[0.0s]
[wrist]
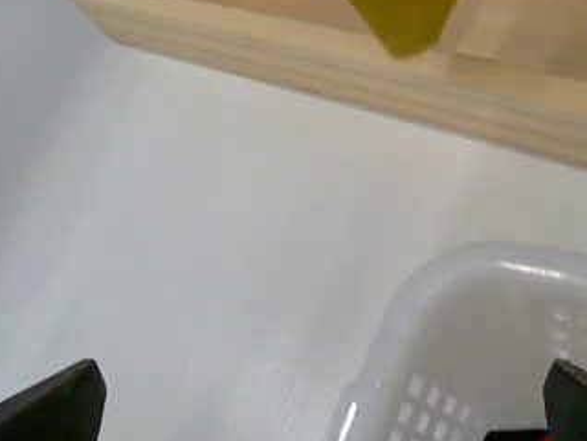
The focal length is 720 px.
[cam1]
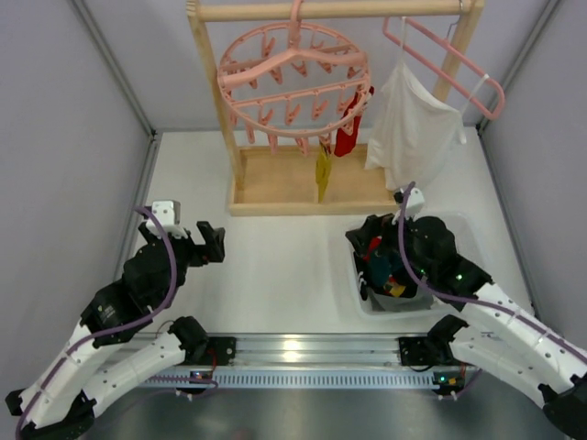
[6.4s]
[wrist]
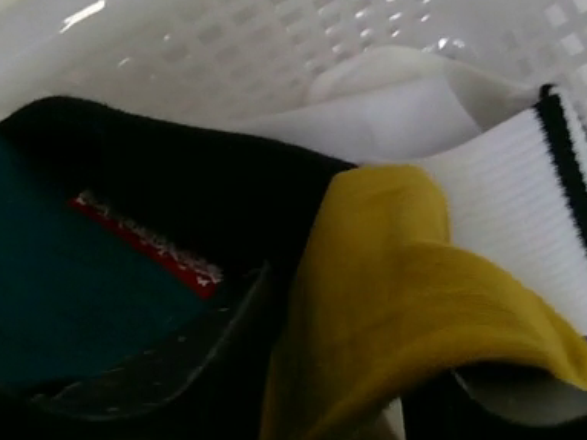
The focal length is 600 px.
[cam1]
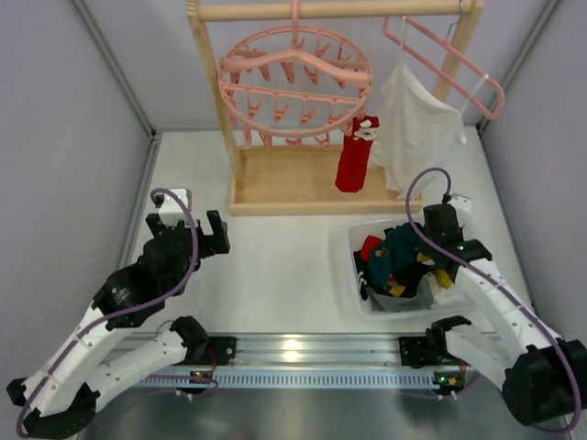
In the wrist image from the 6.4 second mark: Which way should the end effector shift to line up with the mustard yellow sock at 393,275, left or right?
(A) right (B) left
A
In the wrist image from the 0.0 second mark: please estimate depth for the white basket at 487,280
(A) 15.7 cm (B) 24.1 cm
B
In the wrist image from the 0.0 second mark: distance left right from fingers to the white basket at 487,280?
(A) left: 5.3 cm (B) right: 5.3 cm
B
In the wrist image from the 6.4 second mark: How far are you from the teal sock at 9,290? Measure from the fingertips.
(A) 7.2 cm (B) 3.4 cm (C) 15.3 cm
A
